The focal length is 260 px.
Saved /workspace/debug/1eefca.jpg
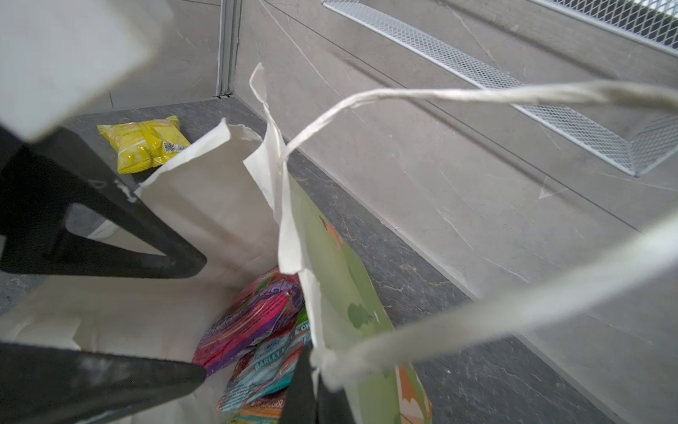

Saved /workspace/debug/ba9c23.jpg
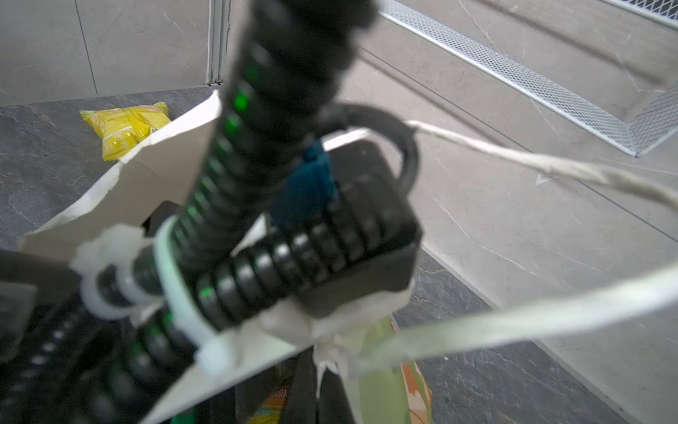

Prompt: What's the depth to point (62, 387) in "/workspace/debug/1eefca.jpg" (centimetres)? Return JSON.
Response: {"value_cm": 6.1}

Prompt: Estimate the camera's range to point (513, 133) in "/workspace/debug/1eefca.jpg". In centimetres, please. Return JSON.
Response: {"value_cm": 41.1}

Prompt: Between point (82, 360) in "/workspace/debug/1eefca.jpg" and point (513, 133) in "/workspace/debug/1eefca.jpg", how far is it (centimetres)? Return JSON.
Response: {"value_cm": 50.1}

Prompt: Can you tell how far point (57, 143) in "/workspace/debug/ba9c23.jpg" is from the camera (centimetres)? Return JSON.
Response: {"value_cm": 35.7}

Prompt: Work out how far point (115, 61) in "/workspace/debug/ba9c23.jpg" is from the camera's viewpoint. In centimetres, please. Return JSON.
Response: {"value_cm": 51.3}

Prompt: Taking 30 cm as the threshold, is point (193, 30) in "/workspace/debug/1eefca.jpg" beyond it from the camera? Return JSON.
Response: {"value": true}

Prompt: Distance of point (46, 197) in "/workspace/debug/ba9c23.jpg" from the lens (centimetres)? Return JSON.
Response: {"value_cm": 29.9}

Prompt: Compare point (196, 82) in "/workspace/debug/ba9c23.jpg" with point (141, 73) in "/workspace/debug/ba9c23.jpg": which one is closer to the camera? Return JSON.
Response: {"value": "point (141, 73) in \"/workspace/debug/ba9c23.jpg\""}

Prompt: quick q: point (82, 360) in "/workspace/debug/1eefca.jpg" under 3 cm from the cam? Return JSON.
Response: {"value": false}

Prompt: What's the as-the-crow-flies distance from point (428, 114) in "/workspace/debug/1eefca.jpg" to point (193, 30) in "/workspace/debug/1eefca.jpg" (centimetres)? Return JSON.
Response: {"value_cm": 57.0}

